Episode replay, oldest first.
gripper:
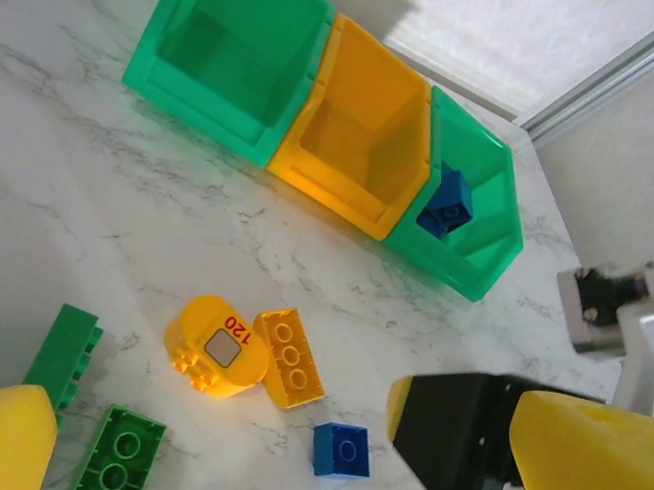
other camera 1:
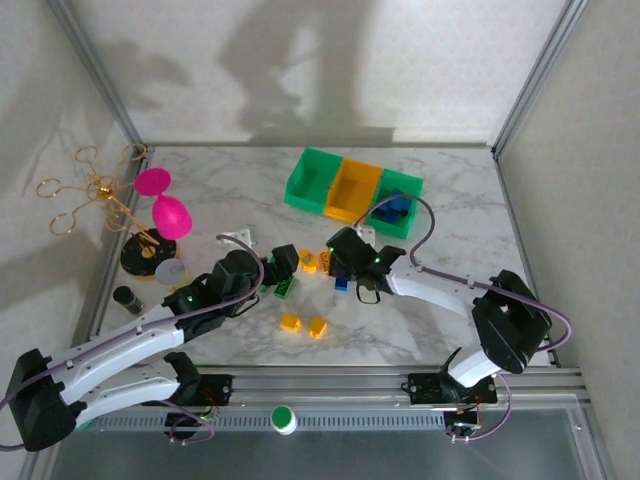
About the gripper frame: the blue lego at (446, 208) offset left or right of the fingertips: Right: 0.156 m.
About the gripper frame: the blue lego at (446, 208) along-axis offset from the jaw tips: 0.349 m.
